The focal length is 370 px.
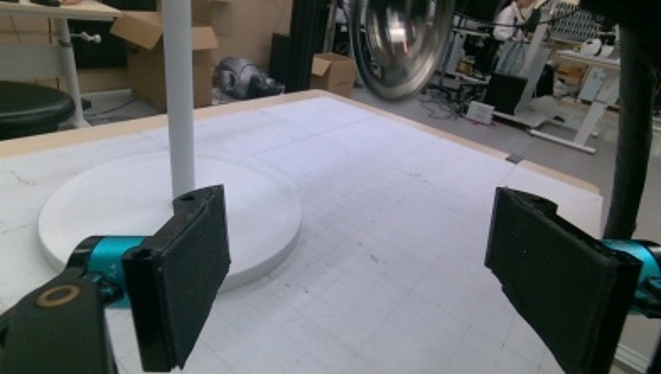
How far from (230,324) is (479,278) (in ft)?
0.682

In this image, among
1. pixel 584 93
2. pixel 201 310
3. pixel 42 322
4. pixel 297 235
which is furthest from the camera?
pixel 584 93

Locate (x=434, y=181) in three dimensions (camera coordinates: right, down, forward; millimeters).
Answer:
(134, -8, 476)

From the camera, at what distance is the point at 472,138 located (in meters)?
2.875

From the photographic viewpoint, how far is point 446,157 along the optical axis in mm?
558

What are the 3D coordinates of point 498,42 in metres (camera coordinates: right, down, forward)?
(1.689, -1.454, 3.721)

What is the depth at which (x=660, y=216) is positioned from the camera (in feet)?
7.551

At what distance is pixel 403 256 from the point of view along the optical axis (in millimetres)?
324

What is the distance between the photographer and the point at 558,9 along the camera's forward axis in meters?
3.404

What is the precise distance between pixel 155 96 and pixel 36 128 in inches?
54.68

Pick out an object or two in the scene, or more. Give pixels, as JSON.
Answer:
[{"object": "metal bowl", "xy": [398, 34]}]

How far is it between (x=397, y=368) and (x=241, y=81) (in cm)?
255.9

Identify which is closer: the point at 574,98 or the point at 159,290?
the point at 159,290

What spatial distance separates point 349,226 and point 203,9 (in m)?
2.250

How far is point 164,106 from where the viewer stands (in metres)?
2.244

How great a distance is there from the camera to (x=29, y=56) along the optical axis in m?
1.621

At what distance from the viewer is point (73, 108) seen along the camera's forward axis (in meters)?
1.069

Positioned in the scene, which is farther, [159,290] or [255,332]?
[255,332]
